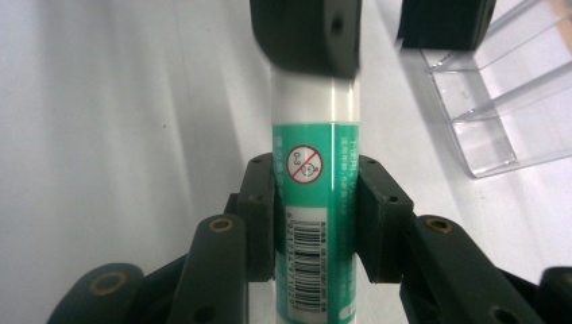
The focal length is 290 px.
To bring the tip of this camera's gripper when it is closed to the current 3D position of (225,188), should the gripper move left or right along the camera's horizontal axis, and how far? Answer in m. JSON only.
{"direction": "left", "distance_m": 0.037}

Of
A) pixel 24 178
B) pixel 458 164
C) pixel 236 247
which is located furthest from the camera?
pixel 458 164

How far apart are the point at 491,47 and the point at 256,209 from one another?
0.284 metres

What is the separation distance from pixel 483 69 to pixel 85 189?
0.955 feet

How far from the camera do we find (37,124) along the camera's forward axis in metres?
0.121

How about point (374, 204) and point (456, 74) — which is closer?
point (374, 204)

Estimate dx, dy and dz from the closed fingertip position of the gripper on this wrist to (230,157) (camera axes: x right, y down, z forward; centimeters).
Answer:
(-3.6, -1.1, 3.4)

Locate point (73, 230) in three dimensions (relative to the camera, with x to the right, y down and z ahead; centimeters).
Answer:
(-8.4, 2.7, 11.5)

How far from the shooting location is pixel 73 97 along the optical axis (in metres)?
0.129

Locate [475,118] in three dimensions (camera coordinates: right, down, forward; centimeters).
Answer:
(14.0, -3.3, 21.3)

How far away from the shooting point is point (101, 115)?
5.17 inches

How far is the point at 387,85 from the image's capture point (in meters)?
0.198

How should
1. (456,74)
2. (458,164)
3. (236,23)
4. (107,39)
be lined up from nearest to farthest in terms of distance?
(107,39) < (236,23) < (458,164) < (456,74)

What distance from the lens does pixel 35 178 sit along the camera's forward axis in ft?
0.380

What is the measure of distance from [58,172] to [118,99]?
4.0 cm

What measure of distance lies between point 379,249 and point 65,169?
125 mm

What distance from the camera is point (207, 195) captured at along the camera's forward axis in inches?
5.39

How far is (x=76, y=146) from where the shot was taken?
12.4 centimetres

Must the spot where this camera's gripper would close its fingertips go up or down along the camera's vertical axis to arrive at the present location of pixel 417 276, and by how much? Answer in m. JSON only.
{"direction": "down", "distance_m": 0.018}

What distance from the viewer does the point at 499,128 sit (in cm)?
22.5

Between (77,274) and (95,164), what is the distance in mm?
44

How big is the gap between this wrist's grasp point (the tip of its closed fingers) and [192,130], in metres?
0.067

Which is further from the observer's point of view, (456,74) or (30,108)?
(456,74)

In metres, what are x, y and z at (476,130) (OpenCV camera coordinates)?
(0.142, -0.024, 0.215)

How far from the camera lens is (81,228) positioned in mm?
116

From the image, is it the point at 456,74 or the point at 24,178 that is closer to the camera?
the point at 24,178

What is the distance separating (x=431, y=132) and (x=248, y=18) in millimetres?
140
